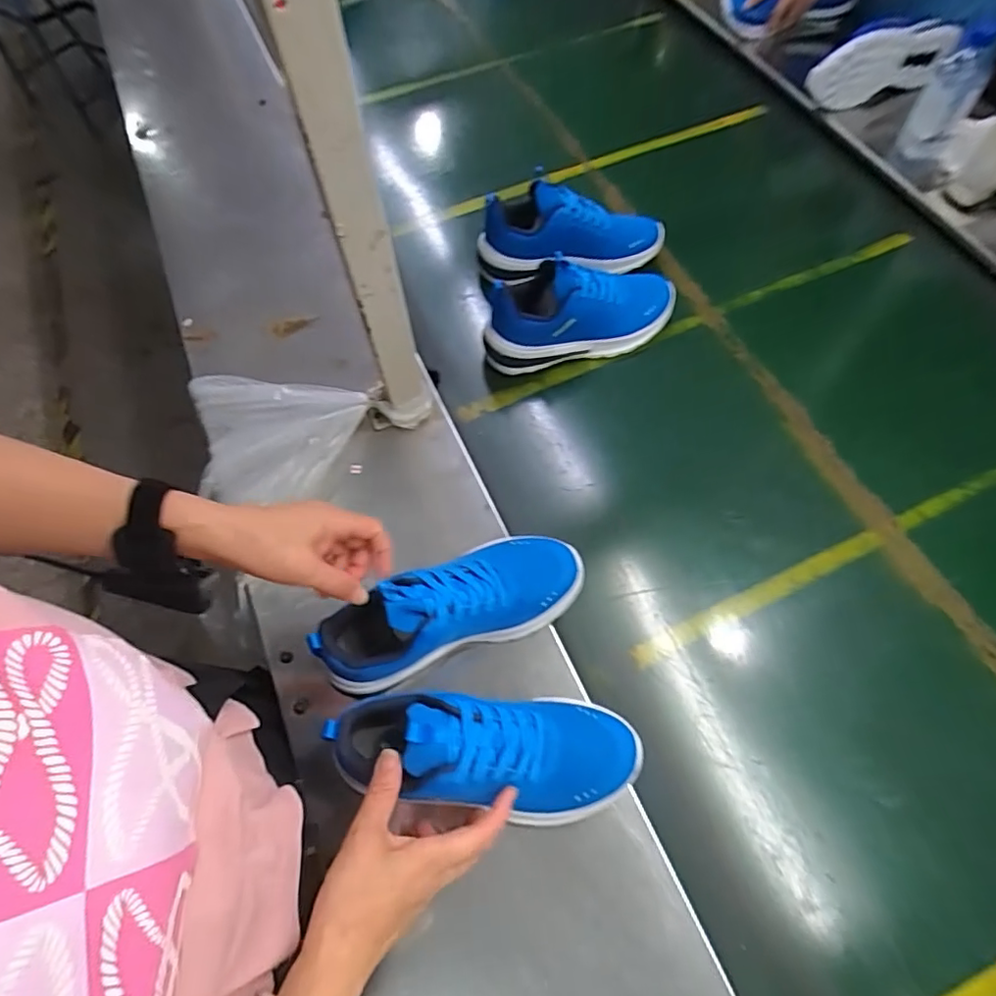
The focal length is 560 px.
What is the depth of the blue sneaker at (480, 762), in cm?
44.9
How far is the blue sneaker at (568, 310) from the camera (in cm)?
69.8
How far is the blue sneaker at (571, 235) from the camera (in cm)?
74.4
